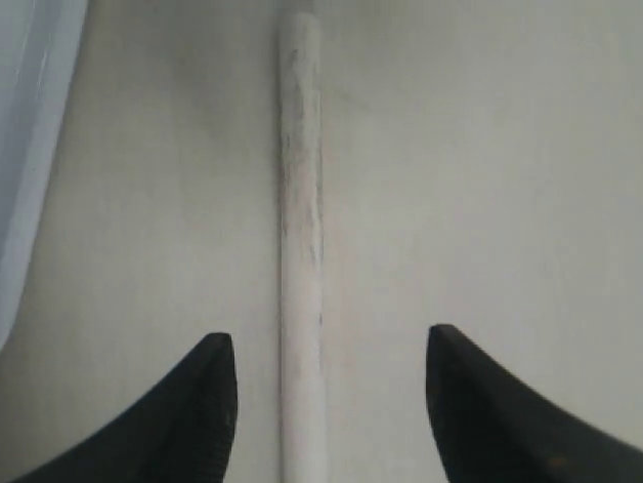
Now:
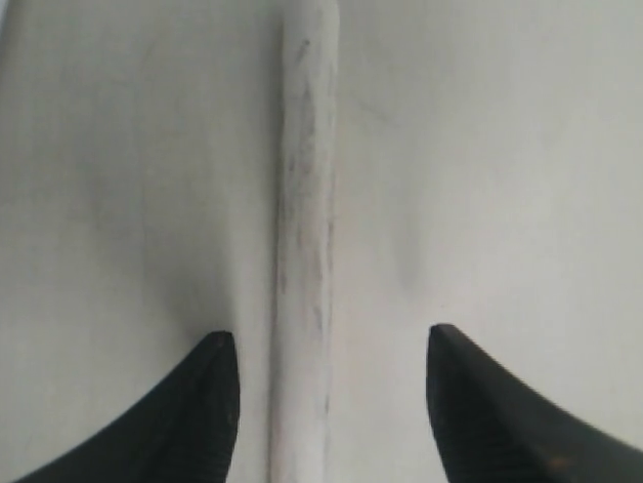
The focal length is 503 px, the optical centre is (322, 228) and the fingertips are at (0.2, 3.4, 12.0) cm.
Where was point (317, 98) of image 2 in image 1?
[305, 91]
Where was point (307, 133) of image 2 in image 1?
[298, 118]
